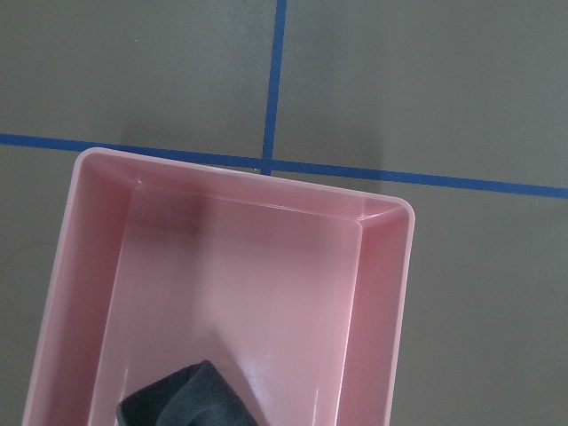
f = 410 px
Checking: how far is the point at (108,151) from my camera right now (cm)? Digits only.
28.9
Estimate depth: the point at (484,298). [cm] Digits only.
40.3
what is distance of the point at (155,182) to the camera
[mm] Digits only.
368
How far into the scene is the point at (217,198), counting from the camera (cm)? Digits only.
39.1
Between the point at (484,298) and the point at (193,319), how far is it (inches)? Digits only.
11.1
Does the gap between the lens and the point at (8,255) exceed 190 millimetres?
yep
